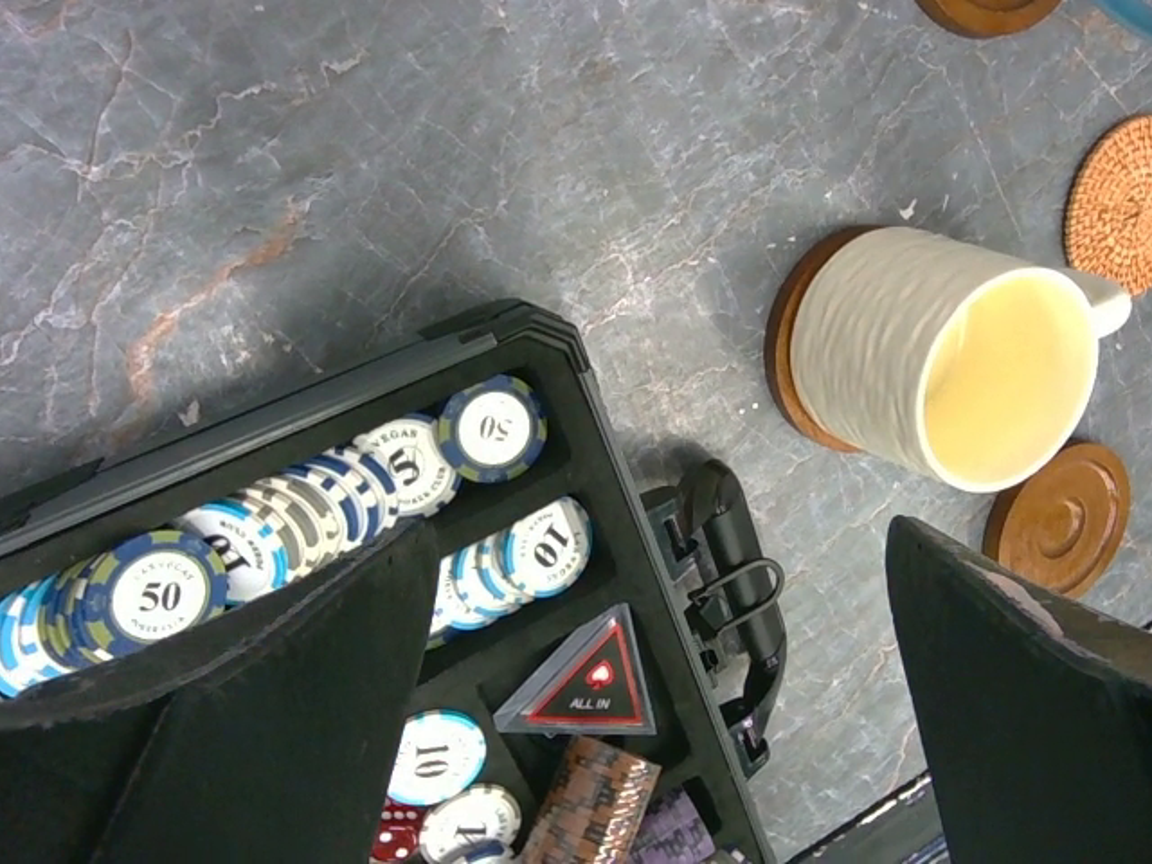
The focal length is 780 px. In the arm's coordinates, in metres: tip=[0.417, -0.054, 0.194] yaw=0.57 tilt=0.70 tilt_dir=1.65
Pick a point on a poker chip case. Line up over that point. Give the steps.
Poker chip case: pixel (112, 499)
Where the gripper would land: (510, 385)
Gap right in the picture ≈ -0.122 m
Gap up in the picture ≈ -0.020 m
Picture right, in the arm's axes = (cos(yaw), sin(yaw)) = (cos(0.57), sin(0.57)) = (0.842, 0.540)
Picture up, in the arm's axes = (-sin(yaw), cos(yaw)) = (-0.540, 0.842)
Move = gap right × picture right + gap up × picture up = -0.122 × (0.842, 0.540) + (-0.020) × (-0.540, 0.842) = (-0.092, -0.083) m
Target = tip + move = (0.417, -0.054) + (-0.092, -0.083) = (0.325, -0.137) m
Length of the move = √((-0.092)² + (-0.083)²) = 0.124 m
Already lined up (within 0.02 m)? 0.124 ≥ 0.02, so no
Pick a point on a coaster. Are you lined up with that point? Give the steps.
Coaster: pixel (1134, 197)
Where the gripper would land: (510, 385)
Gap right in the picture ≈ 0.351 m
Gap up in the picture ≈ 0.065 m
Picture right, in the arm's axes = (cos(yaw), sin(yaw)) = (cos(0.57), sin(0.57)) = (0.842, 0.540)
Picture up, in the arm's axes = (-sin(yaw), cos(yaw)) = (-0.540, 0.842)
Move = gap right × picture right + gap up × picture up = 0.351 × (0.842, 0.540) + 0.065 × (-0.540, 0.842) = (0.260, 0.244) m
Target = tip + move = (0.417, -0.054) + (0.260, 0.244) = (0.677, 0.190) m
Length of the move = √(0.260² + 0.244²) = 0.357 m
Lined up (within 0.02 m)? 0.357 ≥ 0.02, so no
